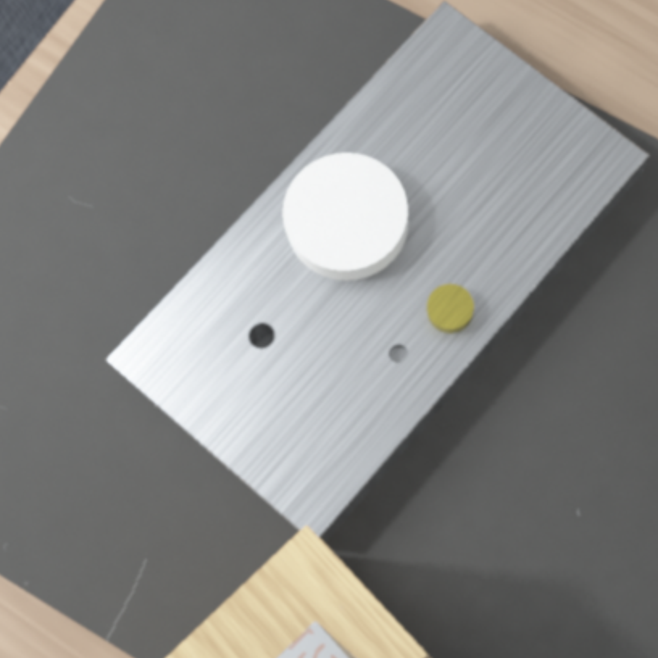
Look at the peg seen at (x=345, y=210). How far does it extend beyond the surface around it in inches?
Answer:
0.6
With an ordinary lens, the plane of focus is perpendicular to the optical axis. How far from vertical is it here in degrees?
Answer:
74
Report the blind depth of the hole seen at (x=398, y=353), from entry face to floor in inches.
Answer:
0.2
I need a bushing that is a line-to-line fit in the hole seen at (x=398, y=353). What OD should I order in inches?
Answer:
0.3
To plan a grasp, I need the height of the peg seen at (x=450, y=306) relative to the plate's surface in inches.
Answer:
0.3
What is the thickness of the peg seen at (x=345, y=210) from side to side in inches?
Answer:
2.0
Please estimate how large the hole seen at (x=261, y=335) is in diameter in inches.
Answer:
0.4
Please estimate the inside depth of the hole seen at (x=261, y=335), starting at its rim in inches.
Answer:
0.8
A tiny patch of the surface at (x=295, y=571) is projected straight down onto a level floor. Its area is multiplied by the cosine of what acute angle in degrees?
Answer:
0
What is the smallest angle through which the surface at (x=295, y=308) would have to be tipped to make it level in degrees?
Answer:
0
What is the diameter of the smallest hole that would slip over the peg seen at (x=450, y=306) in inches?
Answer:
0.8
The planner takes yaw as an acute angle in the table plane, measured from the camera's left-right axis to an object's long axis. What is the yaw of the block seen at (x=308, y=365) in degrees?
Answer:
48
